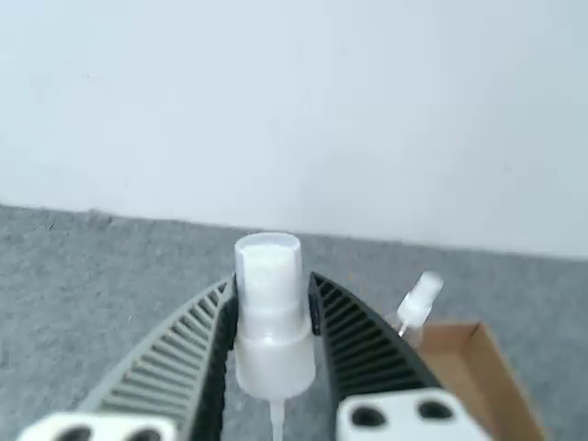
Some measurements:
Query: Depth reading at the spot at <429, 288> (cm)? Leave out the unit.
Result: 33.6
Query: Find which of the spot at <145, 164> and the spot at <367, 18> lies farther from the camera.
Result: spot at <145, 164>
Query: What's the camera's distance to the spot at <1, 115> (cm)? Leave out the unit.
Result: 54.6
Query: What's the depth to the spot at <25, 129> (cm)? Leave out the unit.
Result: 55.7
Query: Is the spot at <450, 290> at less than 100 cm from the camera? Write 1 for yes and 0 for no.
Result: 1
